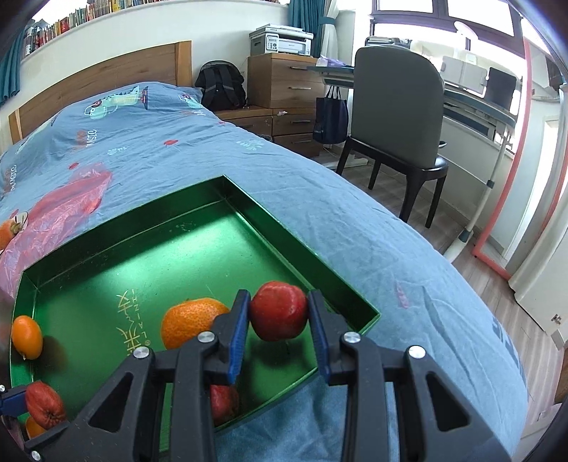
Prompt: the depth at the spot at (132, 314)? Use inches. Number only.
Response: 5.4

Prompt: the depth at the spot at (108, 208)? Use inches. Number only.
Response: 9.6

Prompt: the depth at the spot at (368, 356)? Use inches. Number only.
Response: 2.5

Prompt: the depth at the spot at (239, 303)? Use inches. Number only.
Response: 4.0

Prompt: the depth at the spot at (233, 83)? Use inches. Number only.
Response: 49.2

